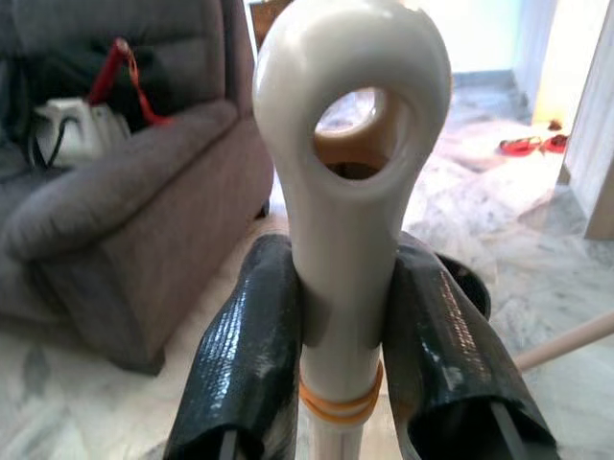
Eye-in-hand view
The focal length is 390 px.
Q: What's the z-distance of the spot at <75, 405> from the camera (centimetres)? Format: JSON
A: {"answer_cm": 97.4}
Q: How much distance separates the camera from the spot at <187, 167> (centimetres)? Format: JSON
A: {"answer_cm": 95.7}
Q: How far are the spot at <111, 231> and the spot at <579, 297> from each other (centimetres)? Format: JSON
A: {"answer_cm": 118.7}
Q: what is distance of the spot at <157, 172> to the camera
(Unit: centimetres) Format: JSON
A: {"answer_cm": 87.3}
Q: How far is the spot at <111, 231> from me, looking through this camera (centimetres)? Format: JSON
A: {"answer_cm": 80.6}
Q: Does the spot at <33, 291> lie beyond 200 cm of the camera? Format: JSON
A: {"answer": false}
